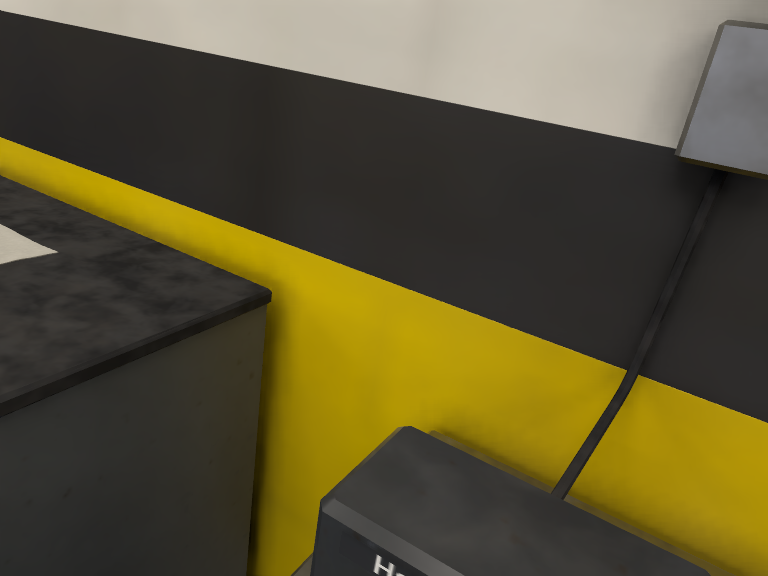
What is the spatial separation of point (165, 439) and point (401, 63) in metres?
0.480

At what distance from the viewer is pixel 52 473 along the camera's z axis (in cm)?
52.9

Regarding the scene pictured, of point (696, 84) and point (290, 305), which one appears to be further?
point (290, 305)

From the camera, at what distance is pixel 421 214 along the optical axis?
2.021ft

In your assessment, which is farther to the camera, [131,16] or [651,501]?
[131,16]

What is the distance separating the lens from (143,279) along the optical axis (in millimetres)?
686

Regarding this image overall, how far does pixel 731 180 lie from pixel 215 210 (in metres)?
0.595

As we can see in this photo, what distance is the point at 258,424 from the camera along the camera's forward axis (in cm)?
84.8

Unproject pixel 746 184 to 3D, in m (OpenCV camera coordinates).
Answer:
(0.288, -0.082, 0.459)

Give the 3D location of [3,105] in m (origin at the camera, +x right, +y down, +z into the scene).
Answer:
(-0.640, -0.307, 0.969)

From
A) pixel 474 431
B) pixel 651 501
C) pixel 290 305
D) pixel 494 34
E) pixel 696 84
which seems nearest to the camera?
pixel 696 84

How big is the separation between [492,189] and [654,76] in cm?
16.8

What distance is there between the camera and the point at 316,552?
32.5cm

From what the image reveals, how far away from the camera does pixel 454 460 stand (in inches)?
14.09

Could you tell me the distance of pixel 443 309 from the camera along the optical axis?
63.3cm

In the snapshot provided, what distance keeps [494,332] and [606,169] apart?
19.8cm

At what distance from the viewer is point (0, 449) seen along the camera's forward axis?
47.6 cm

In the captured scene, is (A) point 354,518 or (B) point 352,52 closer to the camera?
(A) point 354,518

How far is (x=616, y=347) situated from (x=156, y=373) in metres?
0.462

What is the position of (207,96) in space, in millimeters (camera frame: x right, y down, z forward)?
(-223, -242, 728)

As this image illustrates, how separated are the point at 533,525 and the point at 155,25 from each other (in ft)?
2.413

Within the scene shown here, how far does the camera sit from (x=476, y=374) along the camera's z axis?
0.634m

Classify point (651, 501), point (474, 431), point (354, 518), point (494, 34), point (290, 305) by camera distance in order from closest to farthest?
point (354, 518) < point (494, 34) < point (651, 501) < point (474, 431) < point (290, 305)
